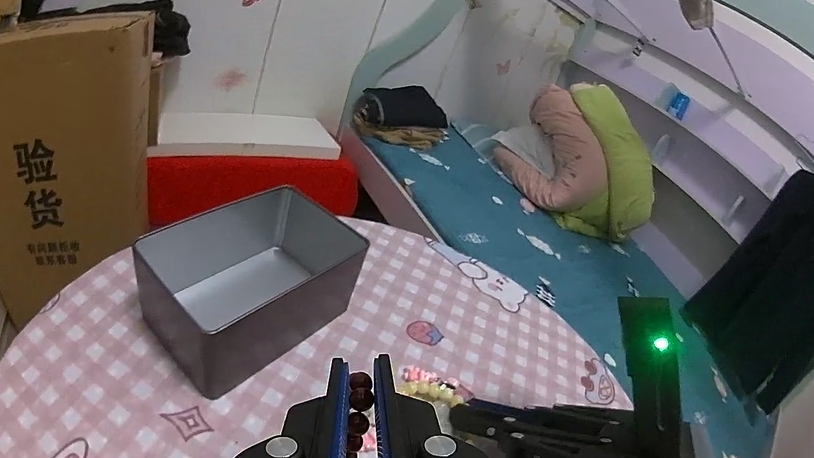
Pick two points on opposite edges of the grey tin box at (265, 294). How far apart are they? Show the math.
True size ≈ 11.4 cm
Endpoints: (208, 211), (298, 342)
Size in pixels = √((298 − 208)² + (342 − 211)²) = 159 px
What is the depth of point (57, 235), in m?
0.719
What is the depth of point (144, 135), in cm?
87.3
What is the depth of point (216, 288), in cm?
29.8
